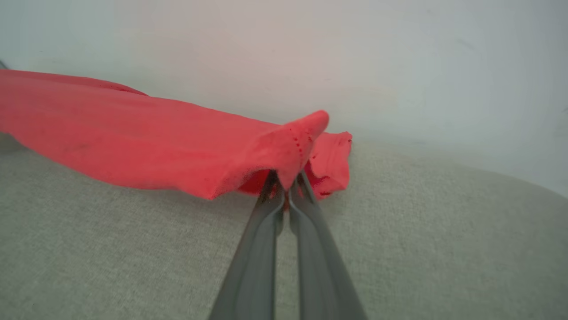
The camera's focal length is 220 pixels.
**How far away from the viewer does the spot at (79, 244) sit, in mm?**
159 mm.

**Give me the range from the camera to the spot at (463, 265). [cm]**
17.0 cm.

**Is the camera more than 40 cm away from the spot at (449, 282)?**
No.

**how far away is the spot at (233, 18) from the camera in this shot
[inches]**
13.1 in.

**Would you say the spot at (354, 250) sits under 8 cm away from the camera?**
No.

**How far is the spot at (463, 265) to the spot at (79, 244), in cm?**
30.2 cm.

